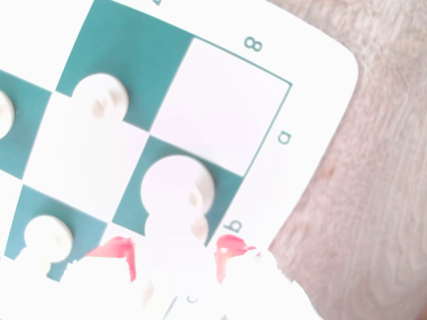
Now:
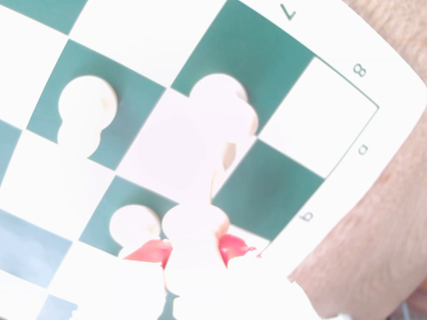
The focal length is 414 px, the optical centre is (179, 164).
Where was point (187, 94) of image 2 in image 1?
[70, 96]
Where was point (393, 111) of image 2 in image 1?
[313, 86]
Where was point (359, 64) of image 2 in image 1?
[251, 38]
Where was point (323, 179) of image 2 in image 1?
[240, 178]
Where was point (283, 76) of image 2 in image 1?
[163, 63]
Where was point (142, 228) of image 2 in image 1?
[52, 239]
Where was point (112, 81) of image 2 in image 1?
[8, 92]
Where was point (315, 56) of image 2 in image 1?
[194, 37]
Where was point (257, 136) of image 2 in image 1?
[149, 132]
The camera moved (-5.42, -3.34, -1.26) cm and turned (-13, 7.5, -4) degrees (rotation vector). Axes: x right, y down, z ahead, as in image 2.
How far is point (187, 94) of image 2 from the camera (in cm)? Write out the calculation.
In image 1: (70, 96)
Lens distortion: too large to triangulate
Estimated depth ≈ 13.5 cm
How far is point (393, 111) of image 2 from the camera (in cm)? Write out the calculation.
In image 1: (313, 86)
Lens distortion: too large to triangulate
Estimated depth ≈ 14.4 cm
